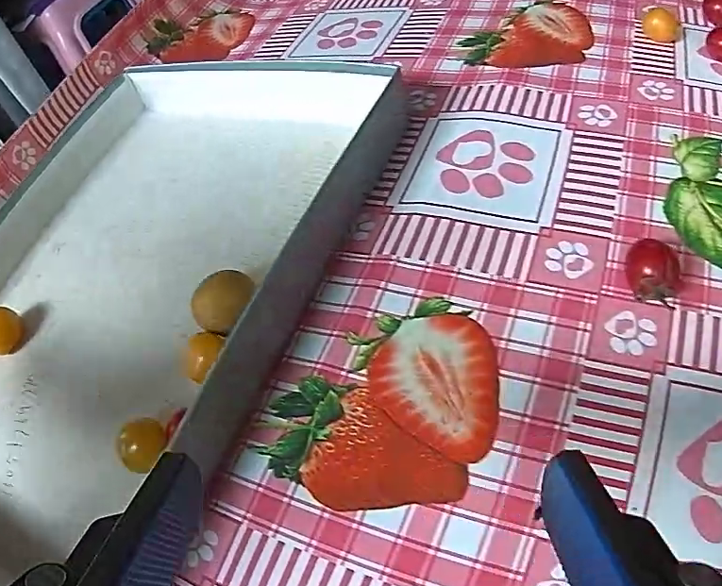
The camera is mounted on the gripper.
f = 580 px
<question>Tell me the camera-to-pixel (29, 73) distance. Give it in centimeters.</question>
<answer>113.4 centimeters</answer>
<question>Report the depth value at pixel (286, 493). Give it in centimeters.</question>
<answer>19.3 centimeters</answer>
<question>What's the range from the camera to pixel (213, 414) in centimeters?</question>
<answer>19.2 centimeters</answer>
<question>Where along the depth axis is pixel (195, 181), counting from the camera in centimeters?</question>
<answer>30.6 centimeters</answer>
